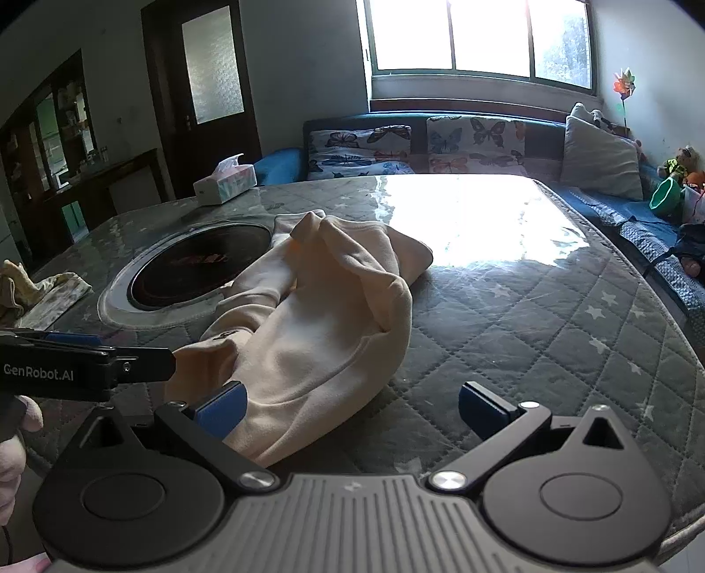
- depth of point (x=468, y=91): 2.1 meters
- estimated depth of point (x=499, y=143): 1.6 meters
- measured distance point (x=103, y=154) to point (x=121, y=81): 0.6 meters
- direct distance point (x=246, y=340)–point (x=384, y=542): 0.2 meters
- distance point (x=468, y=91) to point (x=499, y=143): 0.9 meters
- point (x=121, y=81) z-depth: 1.6 meters
